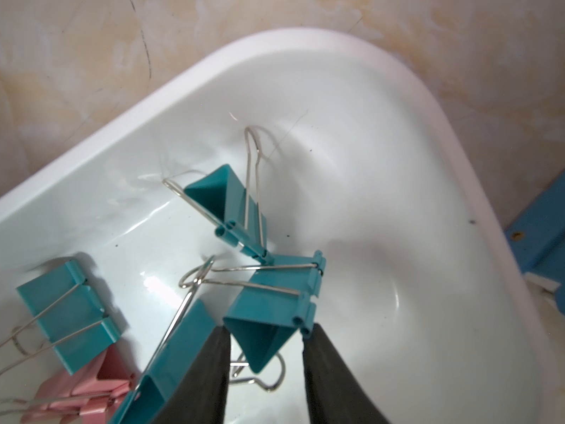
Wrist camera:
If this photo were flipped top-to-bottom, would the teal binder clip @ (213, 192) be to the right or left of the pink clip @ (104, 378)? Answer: right
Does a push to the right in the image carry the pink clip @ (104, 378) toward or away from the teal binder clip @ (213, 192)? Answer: toward
